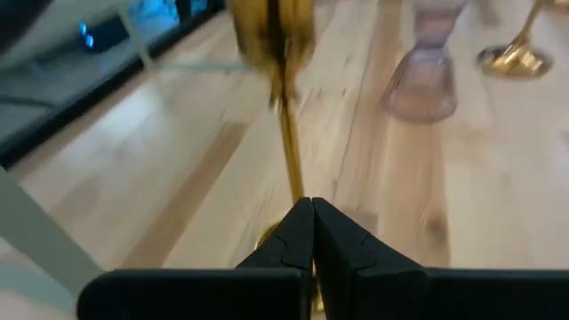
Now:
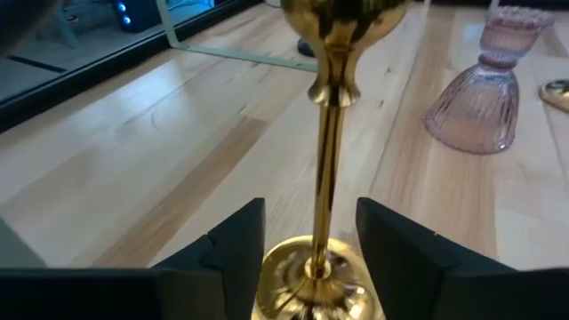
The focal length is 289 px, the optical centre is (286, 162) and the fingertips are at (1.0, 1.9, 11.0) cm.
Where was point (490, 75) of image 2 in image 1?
[427, 55]
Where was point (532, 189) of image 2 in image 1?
[473, 145]
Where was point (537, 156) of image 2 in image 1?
[476, 116]
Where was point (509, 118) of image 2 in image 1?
[449, 89]
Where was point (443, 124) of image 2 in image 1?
[396, 102]
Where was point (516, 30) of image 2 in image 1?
[440, 16]
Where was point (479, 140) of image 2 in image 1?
[427, 111]
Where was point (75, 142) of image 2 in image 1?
[78, 170]
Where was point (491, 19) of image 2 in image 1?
[417, 9]
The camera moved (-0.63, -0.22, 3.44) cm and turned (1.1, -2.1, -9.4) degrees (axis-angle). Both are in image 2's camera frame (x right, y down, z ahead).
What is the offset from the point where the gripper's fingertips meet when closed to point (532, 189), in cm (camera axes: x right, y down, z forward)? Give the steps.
In image 1: (473, 145)
Lens distortion: small
With the camera's turn undone = (473, 145) rotated by (-1.1, 2.1, 9.4) degrees = (488, 183)
Disparity in x = 488 - 532 = -44 px
Pixels from centre = 488 - 286 = 202 px
Depth = (focal length * move right - pixels from centre * move ahead) / disparity = (289 * (-0.63) - 202 * 3.44) / (-44) = (-182.07 - 694.88) / (-44) = -876.95 / (-44) = 19.9 cm
Right of the camera ≈ 17.2 cm
Down from the camera ≈ 1.9 cm
From the fingertips = (right, down, depth) - fingertips = (17.2, 1.9, 19.9) - (1.0, 1.9, 11.0) = (16.2, 0.0, 8.9) cm
Between the fingers? no
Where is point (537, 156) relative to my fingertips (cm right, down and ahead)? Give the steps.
In image 1: (476, 116)
Lens distortion: small
With the camera's turn undone = (476, 116) rotated by (-1.1, 2.1, 9.4) degrees = (496, 154)
Disparity in x = 496 - 537 = -41 px
Pixels from centre = 496 - 286 = 210 px
Depth = (focal length * move right - pixels from centre * move ahead) / disparity = (289 * (-0.63) - 210 * 3.44) / (-41) = (-182.07 - 722.4) / (-41) = -904.47 / (-41) = 22.1 cm
Right of the camera ≈ 19.5 cm
Down from the camera ≈ -0.5 cm
From the fingertips = (right, down, depth) - fingertips = (19.5, -0.5, 22.1) - (1.0, 1.9, 11.0) = (18.5, -2.4, 11.1) cm
Between the fingers? no
